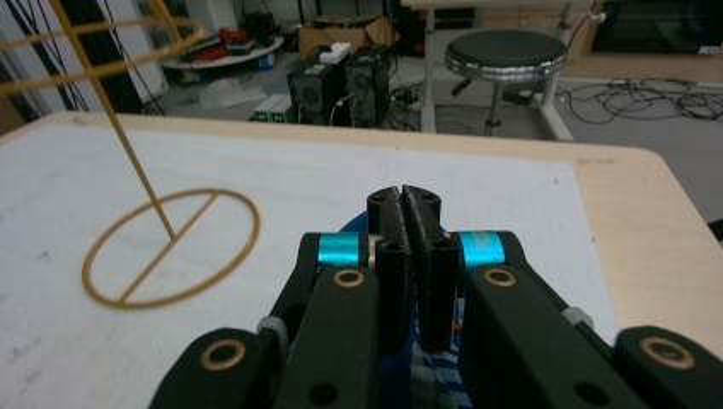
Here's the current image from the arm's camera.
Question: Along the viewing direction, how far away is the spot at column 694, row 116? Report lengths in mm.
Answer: Roughly 1799 millimeters from the viewpoint.

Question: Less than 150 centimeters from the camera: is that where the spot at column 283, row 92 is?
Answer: no

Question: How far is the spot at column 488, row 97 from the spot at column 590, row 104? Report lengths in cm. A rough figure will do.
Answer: Roughly 53 centimeters in a straight line.

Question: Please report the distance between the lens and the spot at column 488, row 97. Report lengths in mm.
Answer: Roughly 2138 millimeters from the viewpoint.

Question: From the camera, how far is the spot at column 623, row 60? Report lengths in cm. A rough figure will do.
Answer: Its depth is about 218 centimeters.

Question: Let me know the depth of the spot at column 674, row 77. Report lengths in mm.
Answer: It's roughly 2139 millimeters from the lens.

